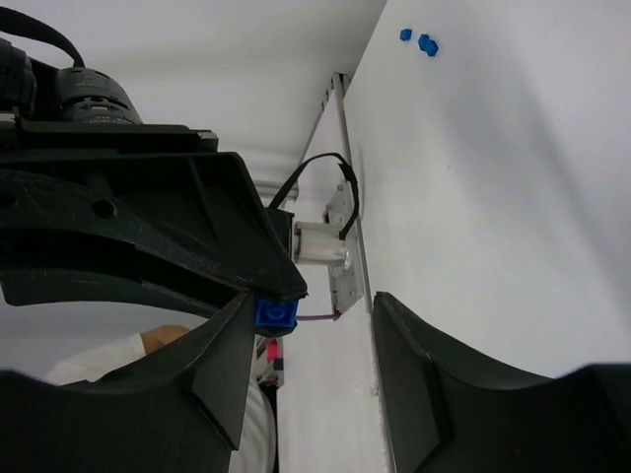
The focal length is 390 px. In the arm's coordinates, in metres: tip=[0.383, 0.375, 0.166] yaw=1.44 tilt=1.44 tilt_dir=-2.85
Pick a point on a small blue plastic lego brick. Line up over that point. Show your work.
Small blue plastic lego brick: pixel (272, 314)
Where the gripper would land: (315, 297)
Error right in the picture ≈ -0.015 m
Error up in the picture ≈ -0.005 m
Picture right, in the arm's axes = (cos(yaw), sin(yaw)) = (cos(1.44), sin(1.44)) = (0.130, 0.991)
Picture up, in the arm's axes = (-sin(yaw), cos(yaw)) = (-0.991, 0.130)
Move = error right × picture right + error up × picture up = -0.015 × (0.130, 0.991) + (-0.005) × (-0.991, 0.130) = (0.003, -0.016) m
New position = tip + move = (0.383, 0.375) + (0.003, -0.016) = (0.386, 0.359) m
Distance to move = √(0.003² + (-0.016)²) = 0.016 m
Lined up to begin with (within 0.02 m)? 0.016 < 0.02, so yes
